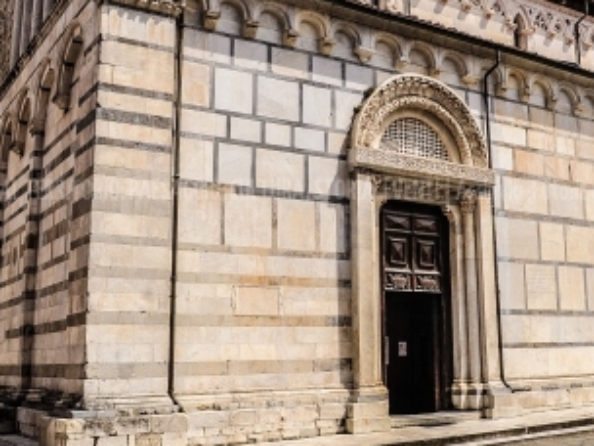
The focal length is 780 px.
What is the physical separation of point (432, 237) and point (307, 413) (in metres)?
3.87

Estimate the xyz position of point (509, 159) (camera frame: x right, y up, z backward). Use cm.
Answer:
(396, 118, -1404)

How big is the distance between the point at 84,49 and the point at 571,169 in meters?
9.11

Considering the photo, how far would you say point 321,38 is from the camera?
12.3 m

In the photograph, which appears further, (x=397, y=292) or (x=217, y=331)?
(x=397, y=292)

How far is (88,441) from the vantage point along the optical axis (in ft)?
31.7

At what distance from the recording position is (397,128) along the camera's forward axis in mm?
13222

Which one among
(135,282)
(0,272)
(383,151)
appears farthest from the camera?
(0,272)

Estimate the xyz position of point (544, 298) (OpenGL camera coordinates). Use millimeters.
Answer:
(4529, -1389, -13774)

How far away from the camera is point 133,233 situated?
10500mm

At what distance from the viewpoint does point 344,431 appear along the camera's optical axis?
11333 mm

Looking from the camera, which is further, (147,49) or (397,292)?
(397,292)

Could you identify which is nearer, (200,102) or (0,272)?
(200,102)

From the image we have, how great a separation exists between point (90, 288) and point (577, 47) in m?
13.6

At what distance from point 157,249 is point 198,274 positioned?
66 centimetres

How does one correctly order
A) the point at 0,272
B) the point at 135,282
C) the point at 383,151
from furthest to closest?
the point at 0,272, the point at 383,151, the point at 135,282

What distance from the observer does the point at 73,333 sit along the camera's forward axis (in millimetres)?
10603

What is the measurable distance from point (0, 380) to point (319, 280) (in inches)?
260

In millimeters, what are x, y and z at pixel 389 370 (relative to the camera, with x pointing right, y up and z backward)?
(1580, -2472, -13040)

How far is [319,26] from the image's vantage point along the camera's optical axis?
12368 millimetres

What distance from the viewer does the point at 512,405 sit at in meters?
12.8

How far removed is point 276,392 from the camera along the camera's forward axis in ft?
36.2

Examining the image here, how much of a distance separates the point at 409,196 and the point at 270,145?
2635 millimetres
